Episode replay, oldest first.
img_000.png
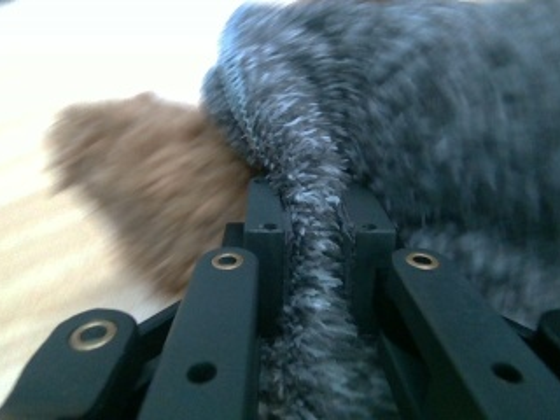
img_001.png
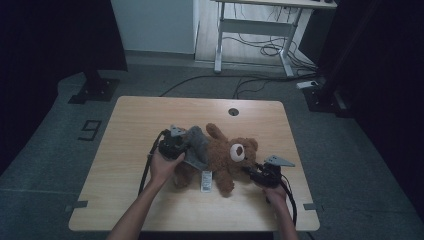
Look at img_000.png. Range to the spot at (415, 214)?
That's 10.2cm.
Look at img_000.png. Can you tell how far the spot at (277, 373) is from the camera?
Depth: 8.4cm.
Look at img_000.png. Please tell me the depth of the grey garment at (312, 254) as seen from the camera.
Around 9.1cm.
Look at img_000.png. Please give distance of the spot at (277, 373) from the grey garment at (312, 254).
Straight line: 2.8cm.
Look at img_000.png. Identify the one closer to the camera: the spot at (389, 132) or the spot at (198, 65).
The spot at (389, 132) is the nearer one.
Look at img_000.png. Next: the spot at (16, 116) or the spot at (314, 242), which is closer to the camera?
It's the spot at (314, 242).
